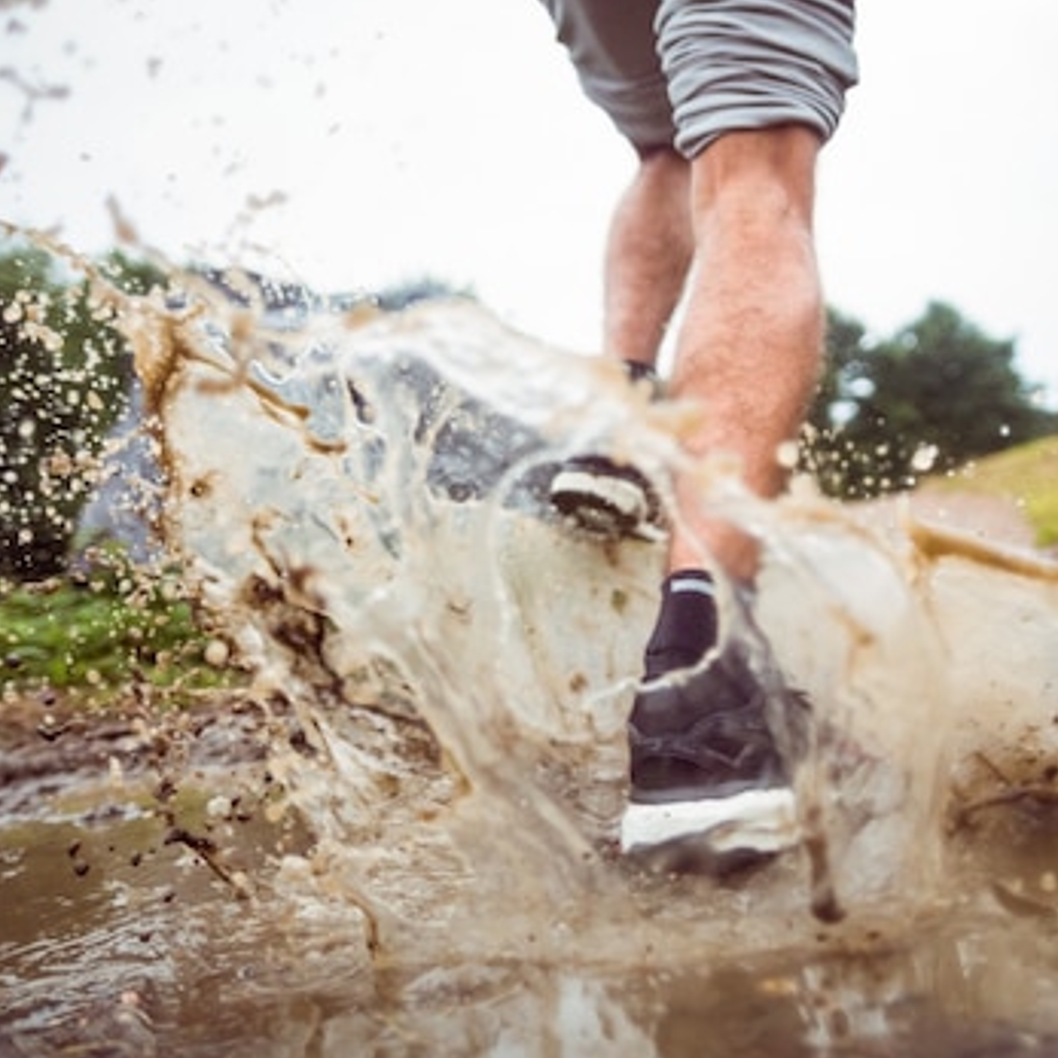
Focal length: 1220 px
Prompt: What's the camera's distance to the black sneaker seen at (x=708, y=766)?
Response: 28.0 inches.

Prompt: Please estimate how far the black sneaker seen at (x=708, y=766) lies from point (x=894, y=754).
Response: 4.2 inches.

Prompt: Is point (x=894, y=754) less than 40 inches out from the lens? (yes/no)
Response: Yes.

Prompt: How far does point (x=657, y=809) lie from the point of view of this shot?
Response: 27.9 inches.

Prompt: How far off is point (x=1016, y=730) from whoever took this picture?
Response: 29.8 inches.

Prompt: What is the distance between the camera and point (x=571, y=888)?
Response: 27.9 inches.

